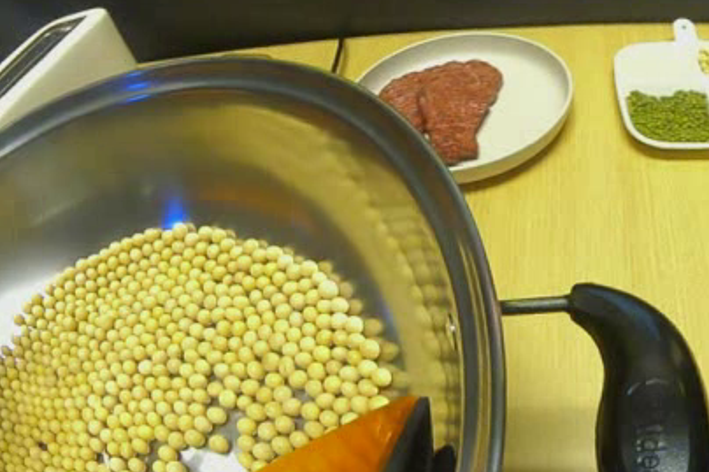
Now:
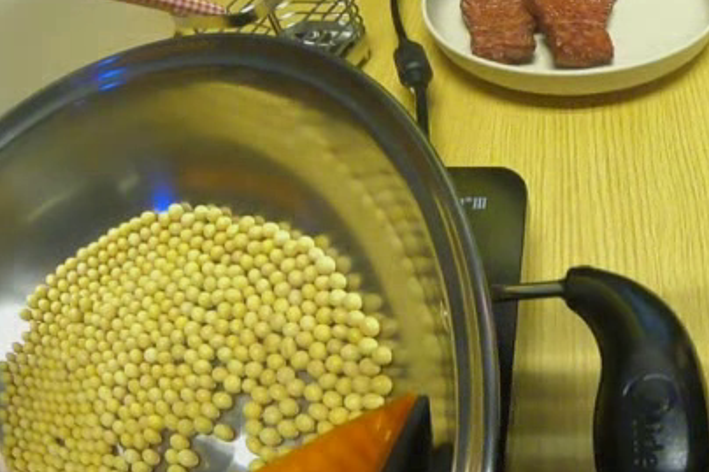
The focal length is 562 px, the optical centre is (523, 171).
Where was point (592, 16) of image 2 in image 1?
[467, 120]
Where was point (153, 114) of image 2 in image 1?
moved
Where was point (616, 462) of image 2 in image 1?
on the gripper
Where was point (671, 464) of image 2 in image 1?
on the gripper
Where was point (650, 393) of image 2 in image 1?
on the gripper
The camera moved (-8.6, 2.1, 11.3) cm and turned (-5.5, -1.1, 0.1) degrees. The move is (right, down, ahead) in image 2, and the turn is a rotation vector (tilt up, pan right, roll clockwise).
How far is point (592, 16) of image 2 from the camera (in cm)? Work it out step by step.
Match in image 1: (467, 120)
Lens distortion: too large to triangulate
Depth by eye ≈ 34.9 cm
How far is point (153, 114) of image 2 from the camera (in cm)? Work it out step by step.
Match in image 1: it moved, so can't triangulate
Depth by eye ≈ 19.8 cm
